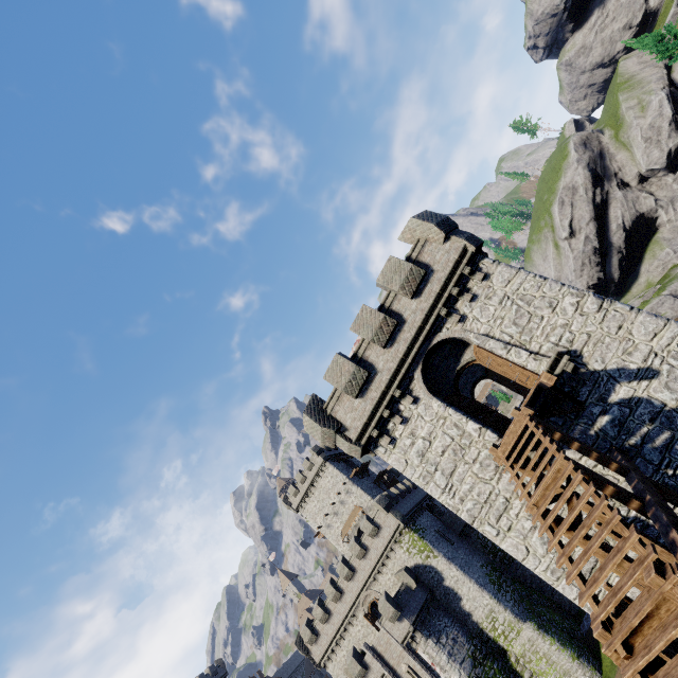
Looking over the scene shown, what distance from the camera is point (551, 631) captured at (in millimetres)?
31312

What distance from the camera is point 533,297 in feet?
43.7

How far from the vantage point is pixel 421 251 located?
15.3 metres

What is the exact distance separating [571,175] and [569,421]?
216 ft

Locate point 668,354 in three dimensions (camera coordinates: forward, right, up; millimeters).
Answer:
(11203, 10906, -508)

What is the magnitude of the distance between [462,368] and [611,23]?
91.9m

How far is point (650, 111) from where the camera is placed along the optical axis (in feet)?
175

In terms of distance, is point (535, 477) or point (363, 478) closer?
point (535, 477)

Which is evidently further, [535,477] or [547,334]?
[547,334]

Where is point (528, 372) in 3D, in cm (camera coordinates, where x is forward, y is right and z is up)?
(1330, 742, -131)

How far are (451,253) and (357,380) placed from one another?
6.87m

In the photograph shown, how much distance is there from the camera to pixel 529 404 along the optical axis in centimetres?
1226

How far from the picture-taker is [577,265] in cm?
6106

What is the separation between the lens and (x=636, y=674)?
517 cm

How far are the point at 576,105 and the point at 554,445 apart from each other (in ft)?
336

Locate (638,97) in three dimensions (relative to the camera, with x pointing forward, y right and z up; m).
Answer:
(55.91, 49.35, 39.75)

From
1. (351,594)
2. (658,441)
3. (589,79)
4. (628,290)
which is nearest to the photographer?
(658,441)

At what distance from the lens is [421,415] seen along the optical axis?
14352mm

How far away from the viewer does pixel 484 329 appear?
13.9 m

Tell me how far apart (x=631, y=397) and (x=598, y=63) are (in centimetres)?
9285

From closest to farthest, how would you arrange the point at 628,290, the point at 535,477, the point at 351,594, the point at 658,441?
1. the point at 535,477
2. the point at 658,441
3. the point at 351,594
4. the point at 628,290

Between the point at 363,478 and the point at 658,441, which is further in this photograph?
the point at 363,478

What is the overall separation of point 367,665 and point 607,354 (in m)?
39.9
